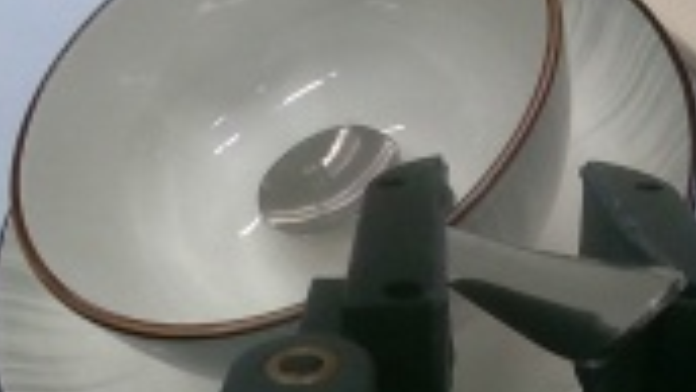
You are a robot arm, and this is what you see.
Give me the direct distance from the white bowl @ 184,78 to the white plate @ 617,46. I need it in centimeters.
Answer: 10.6
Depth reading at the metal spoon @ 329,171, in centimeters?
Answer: 21.5
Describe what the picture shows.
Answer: A dark gripper holds a shiny metal spoon over a white bowl with a brown rim, which sits on a white plate with a ribbed surface.
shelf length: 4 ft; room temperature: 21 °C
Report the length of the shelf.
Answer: The shelf is 4 ft long.
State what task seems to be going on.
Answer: A gripper seems to be putting a metal spoon into a bowl or taking it out.
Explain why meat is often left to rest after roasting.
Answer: Resting helps the meat keep more of its juices when it is cut.
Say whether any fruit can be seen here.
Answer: No, there's no fruit in view.
